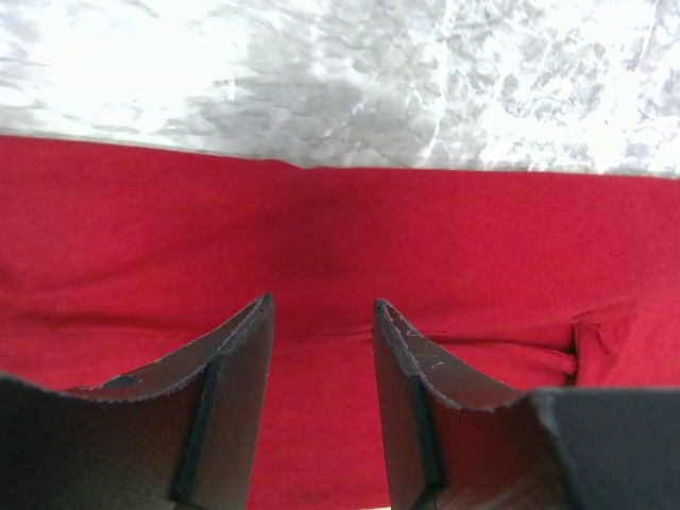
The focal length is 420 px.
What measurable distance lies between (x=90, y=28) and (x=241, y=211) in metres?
0.096

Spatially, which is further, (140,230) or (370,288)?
(370,288)

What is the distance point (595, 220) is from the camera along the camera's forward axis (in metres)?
0.263

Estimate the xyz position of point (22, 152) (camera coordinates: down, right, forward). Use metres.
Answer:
(-0.044, -0.133, 0.173)

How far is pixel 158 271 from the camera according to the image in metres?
0.204

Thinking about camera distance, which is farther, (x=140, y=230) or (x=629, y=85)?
(x=629, y=85)

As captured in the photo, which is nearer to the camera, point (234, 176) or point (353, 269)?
point (234, 176)

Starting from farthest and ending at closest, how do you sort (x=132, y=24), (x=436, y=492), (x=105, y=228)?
(x=105, y=228) → (x=132, y=24) → (x=436, y=492)

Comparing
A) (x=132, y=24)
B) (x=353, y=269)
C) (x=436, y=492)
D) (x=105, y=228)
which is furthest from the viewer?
(x=353, y=269)

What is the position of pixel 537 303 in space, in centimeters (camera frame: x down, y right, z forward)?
(3.0, 13.0, 27.1)

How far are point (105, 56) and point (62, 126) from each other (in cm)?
3.5

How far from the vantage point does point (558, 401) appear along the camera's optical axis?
0.032 meters

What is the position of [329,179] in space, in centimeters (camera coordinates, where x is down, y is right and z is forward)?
(-4.0, -0.4, 21.1)

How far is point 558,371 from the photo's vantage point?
29.7 cm

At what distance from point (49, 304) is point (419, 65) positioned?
21.5cm

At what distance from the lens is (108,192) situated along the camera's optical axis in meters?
0.187

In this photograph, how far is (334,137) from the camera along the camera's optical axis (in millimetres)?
209

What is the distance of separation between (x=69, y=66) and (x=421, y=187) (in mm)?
171

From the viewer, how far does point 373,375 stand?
258 millimetres

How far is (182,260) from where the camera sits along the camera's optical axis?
205mm

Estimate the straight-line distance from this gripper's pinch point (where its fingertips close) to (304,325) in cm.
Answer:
8.8

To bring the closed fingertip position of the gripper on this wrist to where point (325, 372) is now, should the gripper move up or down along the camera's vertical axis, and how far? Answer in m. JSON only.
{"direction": "down", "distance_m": 0.051}

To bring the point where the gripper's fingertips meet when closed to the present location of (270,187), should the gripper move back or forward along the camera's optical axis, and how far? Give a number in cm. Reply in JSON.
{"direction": "forward", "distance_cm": 5.6}

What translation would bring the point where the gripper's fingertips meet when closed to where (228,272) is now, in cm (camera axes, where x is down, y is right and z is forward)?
(-1.0, -5.0, 6.5)

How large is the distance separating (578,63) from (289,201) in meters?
0.183

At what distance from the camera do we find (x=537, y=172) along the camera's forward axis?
243mm

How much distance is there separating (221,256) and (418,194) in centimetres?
10.9
